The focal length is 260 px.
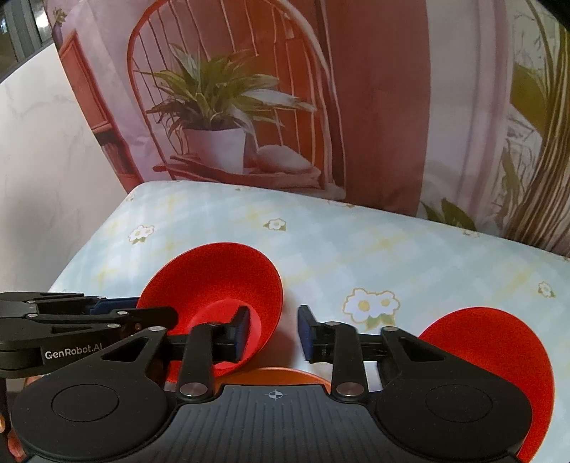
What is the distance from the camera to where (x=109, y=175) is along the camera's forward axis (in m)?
0.80

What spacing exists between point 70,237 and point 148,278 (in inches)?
33.09

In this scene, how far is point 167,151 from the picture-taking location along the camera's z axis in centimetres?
51.7

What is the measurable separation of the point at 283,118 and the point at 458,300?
0.30m

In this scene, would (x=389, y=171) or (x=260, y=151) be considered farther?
(x=260, y=151)

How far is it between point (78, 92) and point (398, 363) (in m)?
0.85

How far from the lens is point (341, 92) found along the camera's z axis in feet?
0.86

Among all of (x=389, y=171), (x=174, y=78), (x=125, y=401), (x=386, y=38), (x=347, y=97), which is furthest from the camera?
(x=174, y=78)

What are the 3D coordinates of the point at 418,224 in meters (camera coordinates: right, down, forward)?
(0.157, -0.026, 0.256)

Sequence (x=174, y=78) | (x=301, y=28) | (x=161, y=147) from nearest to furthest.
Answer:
(x=301, y=28) < (x=174, y=78) < (x=161, y=147)

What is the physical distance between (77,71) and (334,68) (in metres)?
0.66

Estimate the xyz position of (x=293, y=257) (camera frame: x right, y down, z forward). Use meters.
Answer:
(0.020, 0.009, 0.259)

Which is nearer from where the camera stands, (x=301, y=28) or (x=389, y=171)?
(x=301, y=28)

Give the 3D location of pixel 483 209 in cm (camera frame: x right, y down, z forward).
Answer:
(26.9, -4.9, 26.0)

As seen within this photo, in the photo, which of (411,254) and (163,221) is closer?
(411,254)

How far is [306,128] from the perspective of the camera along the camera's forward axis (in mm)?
325

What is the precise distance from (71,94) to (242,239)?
2.784 ft

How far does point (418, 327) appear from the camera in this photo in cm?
17.8

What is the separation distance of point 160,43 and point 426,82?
386mm

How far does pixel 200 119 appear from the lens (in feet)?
1.31

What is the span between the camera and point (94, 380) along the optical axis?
5.1 cm

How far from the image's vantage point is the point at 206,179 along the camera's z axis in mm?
508

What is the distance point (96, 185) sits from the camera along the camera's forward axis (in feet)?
2.61
